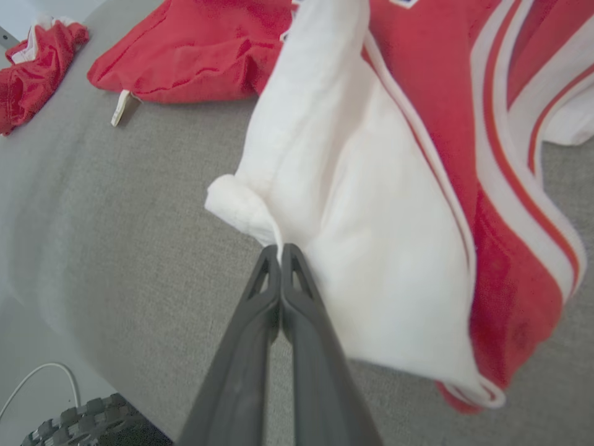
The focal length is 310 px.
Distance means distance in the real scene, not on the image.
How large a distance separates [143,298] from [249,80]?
157mm

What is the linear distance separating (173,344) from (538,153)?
0.706 ft

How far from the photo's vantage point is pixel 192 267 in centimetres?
19.1

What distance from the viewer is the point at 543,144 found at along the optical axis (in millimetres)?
133

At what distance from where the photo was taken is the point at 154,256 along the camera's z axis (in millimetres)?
207

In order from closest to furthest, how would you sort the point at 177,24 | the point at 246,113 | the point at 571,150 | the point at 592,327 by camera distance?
1. the point at 592,327
2. the point at 571,150
3. the point at 246,113
4. the point at 177,24

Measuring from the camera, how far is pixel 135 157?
0.817 ft

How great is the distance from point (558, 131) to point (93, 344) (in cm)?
31.1

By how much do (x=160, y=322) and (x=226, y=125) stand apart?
141 mm

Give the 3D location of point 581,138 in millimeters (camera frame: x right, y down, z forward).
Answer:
(121, -36, 128)

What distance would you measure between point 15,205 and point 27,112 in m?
0.140

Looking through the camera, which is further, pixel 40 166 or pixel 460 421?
pixel 40 166

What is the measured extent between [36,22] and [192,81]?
382mm

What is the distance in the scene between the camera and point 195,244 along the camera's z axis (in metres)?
0.194

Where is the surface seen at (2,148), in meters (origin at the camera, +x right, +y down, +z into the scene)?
(-0.405, -0.103, 0.403)

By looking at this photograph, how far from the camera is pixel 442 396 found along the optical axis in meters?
0.116

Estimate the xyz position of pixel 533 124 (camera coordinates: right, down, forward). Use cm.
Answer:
(10.0, -4.2, 12.9)

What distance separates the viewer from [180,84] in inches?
8.40

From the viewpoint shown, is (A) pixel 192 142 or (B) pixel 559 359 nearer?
(B) pixel 559 359

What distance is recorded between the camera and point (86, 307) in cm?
22.8

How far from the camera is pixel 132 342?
0.654ft

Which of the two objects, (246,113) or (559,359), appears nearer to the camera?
(559,359)

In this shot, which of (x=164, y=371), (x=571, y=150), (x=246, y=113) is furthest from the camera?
(x=246, y=113)
